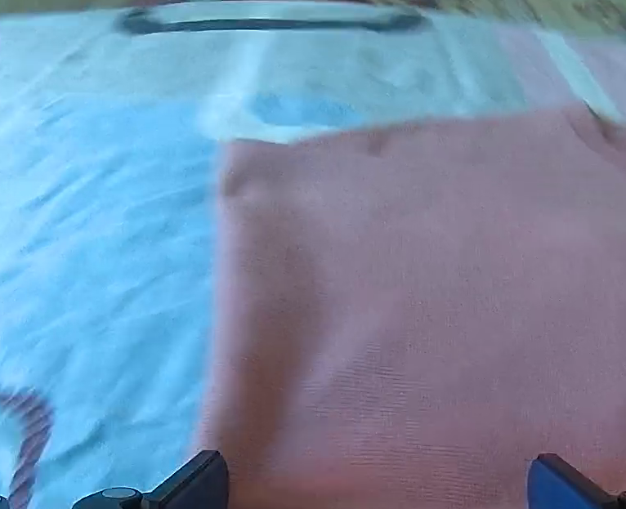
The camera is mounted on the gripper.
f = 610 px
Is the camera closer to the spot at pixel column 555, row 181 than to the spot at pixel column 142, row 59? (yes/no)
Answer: yes
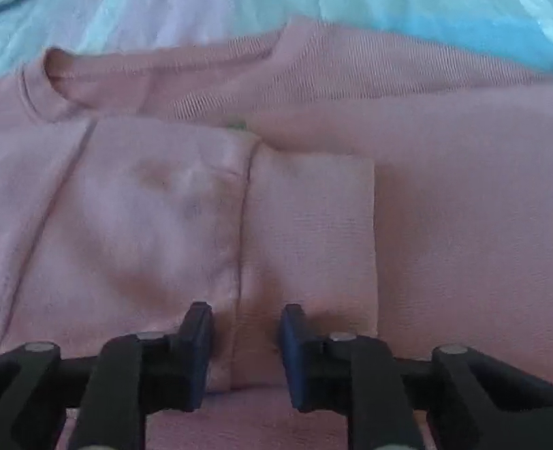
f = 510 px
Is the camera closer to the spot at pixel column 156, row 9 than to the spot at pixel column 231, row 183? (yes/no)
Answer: no
